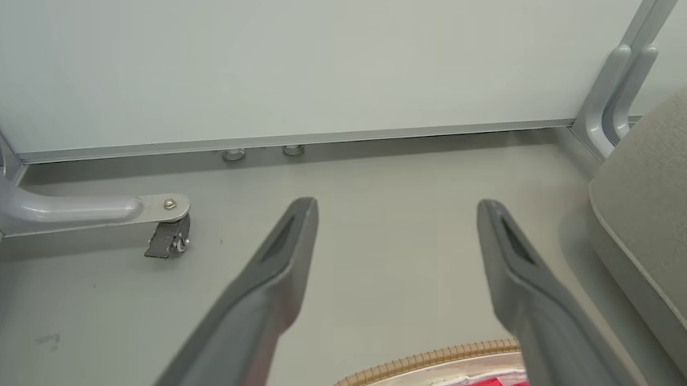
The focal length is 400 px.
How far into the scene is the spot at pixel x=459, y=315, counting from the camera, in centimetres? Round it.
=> 52 centimetres.
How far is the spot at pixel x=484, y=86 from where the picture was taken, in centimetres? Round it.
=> 64 centimetres.
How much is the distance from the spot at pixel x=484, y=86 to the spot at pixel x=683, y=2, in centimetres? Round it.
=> 36 centimetres.
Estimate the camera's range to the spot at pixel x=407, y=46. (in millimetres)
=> 564 millimetres.
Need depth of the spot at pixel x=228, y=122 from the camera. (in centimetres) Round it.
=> 60 centimetres.
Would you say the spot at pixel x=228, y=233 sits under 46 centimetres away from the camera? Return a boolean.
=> False
